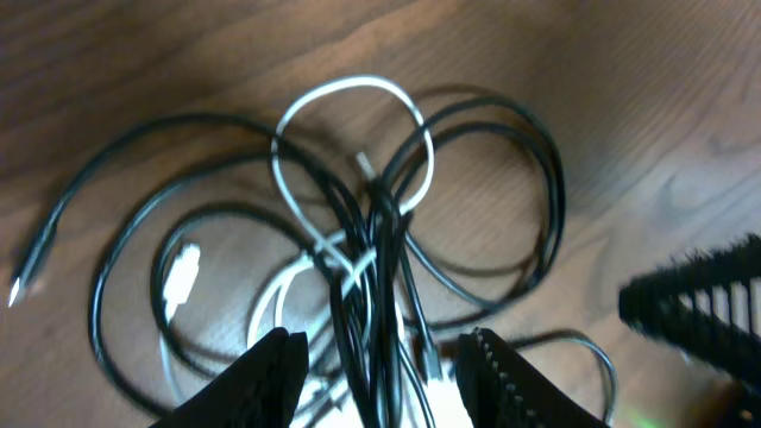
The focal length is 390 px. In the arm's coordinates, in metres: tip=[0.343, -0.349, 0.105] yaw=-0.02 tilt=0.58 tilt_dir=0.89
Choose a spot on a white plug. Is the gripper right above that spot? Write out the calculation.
White plug: at (183, 271)
Going straight down, the gripper lands at: (301, 277)
Error right in the picture ≈ -0.054 m
Error up in the picture ≈ 0.006 m
Picture right, in the arm's axes = (cos(yaw), sin(yaw)) = (cos(-0.02), sin(-0.02)) = (1.000, -0.020)
Picture up, in the arm's axes = (-sin(yaw), cos(yaw)) = (0.020, 1.000)
Move = error right × picture right + error up × picture up = -0.054 × (1.000, -0.020) + 0.006 × (0.020, 1.000) = (-0.054, 0.007) m
Target = tip + move = (0.343, -0.349) + (-0.054, 0.007) = (0.289, -0.342) m
Distance to move = √((-0.054)² + 0.007²) = 0.054 m
Lined up (within 0.02 m)? 0.054 ≥ 0.02, so no
